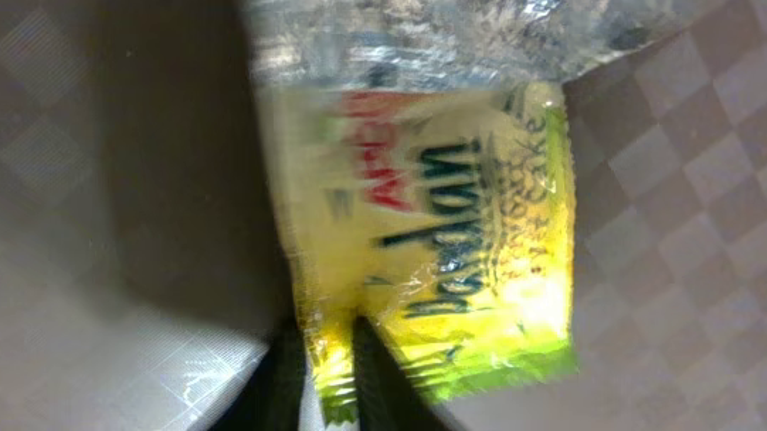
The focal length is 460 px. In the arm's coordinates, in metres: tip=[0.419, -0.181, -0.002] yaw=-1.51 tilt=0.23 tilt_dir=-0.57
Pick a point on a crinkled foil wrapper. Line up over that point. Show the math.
Crinkled foil wrapper: at (396, 4)
Spot straight below the gripper: (317, 339)
Offset right in the picture ≈ 0.012 m
Offset up in the picture ≈ 0.065 m
Picture right, in the arm's axes = (cos(yaw), sin(yaw)) = (cos(-1.51), sin(-1.51)) = (0.061, -0.998)
Picture up, in the arm's axes = (-sin(yaw), cos(yaw)) = (0.998, 0.061)
Move = offset right * picture right + offset up * picture up = 0.012 * (0.061, -0.998) + 0.065 * (0.998, 0.061) = (0.066, -0.008) m
Target = tip + move = (0.419, -0.181) + (0.066, -0.008) = (0.485, -0.189) m
Distance to move = sqrt(0.066^2 + (-0.008)^2) = 0.066 m
Lined up before the move (within 0.02 m)? 0.066 >= 0.02, so no
